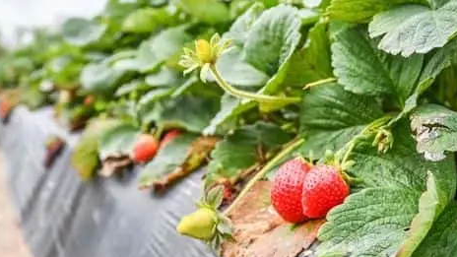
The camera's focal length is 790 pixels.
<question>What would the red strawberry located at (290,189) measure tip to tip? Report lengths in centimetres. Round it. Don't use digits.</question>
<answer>Three centimetres.</answer>
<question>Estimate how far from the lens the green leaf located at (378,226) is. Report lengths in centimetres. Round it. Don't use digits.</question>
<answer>Thirty-six centimetres.</answer>
